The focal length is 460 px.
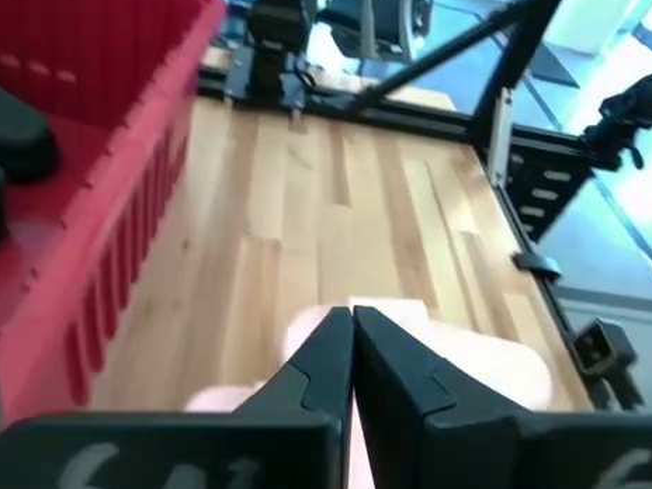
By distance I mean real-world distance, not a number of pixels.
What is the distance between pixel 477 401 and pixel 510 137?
2.766 feet

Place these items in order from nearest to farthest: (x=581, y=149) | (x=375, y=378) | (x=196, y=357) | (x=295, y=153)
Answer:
(x=375, y=378) < (x=196, y=357) < (x=295, y=153) < (x=581, y=149)

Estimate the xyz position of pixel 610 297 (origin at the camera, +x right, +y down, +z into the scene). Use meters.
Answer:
(1.281, 0.237, 2.068)

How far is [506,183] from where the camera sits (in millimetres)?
858

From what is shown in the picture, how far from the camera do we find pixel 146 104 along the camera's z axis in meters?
0.299

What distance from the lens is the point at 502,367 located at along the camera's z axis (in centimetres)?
43.2

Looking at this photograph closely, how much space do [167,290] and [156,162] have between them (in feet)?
0.427

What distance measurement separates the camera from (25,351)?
0.532ft

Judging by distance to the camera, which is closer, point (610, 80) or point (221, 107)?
point (221, 107)

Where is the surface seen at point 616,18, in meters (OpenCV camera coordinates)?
(2.746, -2.138, 4.354)

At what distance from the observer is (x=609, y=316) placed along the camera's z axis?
77.53 inches

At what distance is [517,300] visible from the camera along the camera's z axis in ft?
1.791

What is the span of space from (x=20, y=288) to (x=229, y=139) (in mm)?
346

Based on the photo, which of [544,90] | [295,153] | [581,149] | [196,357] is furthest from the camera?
[544,90]

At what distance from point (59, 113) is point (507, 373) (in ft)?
1.965

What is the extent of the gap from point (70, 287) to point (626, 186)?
3.398 m

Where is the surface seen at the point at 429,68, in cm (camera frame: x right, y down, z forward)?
(15.8, -27.1, 70.4)

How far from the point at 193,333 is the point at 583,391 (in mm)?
397

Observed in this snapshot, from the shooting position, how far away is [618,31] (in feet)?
14.904

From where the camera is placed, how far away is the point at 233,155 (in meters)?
0.624

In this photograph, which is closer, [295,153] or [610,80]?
[295,153]

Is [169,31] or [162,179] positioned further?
[169,31]

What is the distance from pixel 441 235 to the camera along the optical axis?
603 millimetres
